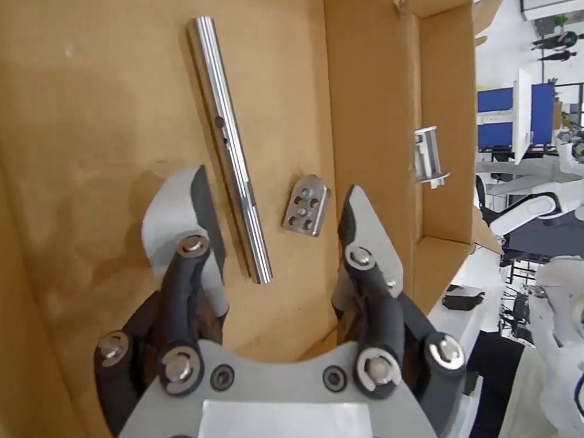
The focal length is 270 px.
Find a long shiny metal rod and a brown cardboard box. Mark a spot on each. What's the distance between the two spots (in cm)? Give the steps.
Long shiny metal rod: pixel (202, 30), depth ≈ 13.2 cm
Brown cardboard box: pixel (68, 106), depth ≈ 10.3 cm
Difference in the image plane ≈ 6.6 cm
Depth difference = 13.2 − 10.3 = 2.9 cm
Distance = √(difference in the image plane² + depth difference²) = √(6.6² + 2.9²) = 7.2 cm
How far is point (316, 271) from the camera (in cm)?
22.4
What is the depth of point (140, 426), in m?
0.052
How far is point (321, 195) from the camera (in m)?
0.185
